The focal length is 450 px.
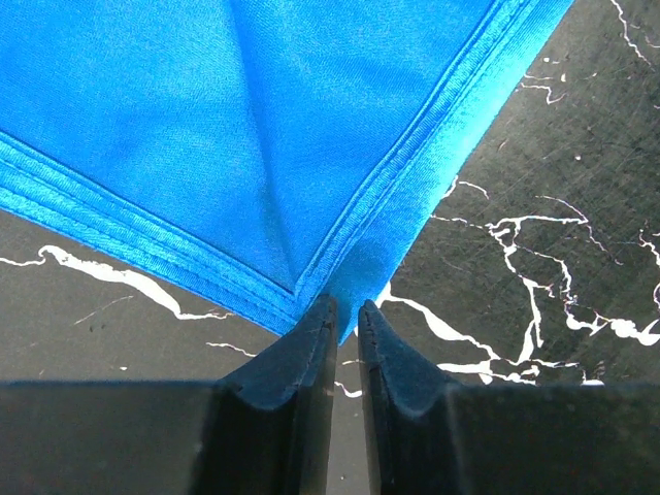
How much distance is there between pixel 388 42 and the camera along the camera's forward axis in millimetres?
133

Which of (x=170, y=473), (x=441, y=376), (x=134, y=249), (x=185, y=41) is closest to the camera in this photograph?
(x=170, y=473)

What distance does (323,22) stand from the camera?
12.9 centimetres

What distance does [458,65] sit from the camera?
0.137 metres

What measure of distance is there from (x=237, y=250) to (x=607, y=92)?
0.140 metres

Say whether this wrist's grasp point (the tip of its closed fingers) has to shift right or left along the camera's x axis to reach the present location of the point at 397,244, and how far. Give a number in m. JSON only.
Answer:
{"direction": "right", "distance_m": 0.019}

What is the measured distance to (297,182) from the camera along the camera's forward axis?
146mm

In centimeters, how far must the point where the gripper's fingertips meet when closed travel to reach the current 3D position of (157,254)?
6.5

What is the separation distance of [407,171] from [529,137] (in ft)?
0.152

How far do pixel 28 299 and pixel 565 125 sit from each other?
0.643ft

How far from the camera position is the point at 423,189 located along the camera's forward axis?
0.152 metres

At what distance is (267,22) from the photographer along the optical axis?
127mm

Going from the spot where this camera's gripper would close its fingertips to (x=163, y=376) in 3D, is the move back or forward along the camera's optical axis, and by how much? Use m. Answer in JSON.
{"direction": "forward", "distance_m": 0.025}

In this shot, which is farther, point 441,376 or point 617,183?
point 617,183

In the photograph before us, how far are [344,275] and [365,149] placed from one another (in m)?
0.045

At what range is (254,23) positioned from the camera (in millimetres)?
128

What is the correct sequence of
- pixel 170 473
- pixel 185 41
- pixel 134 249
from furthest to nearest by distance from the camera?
pixel 134 249 → pixel 185 41 → pixel 170 473

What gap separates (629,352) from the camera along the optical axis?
198mm

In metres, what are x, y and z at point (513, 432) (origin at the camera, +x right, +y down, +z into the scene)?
(0.013, 0.013, 0.031)

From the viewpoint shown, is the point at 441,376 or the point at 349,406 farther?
the point at 349,406

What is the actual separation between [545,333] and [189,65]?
0.171 meters

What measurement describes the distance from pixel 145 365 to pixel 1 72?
105 millimetres

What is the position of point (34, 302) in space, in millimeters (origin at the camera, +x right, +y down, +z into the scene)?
(-101, 19, 157)

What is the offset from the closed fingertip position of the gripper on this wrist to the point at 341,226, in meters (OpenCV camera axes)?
(-0.001, -0.026, 0.003)

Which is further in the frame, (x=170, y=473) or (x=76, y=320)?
(x=76, y=320)

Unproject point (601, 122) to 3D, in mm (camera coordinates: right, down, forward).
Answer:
(97, -45, 154)

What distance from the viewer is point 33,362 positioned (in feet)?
0.543
